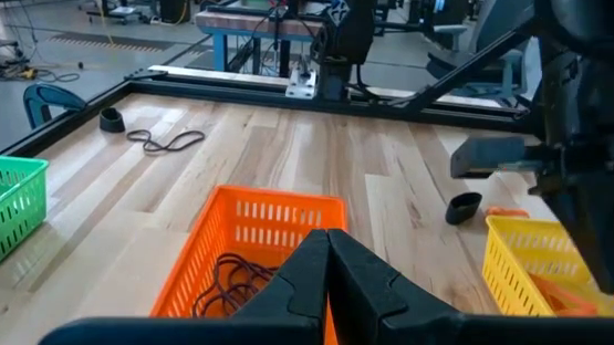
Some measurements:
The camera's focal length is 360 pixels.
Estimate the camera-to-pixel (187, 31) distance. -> 509.6 centimeters.
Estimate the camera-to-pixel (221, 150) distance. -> 48.7 centimeters.
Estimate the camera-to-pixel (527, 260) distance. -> 31.5 centimeters.
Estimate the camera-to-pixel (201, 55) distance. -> 406.4 centimeters.
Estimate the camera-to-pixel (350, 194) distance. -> 42.2 centimeters.
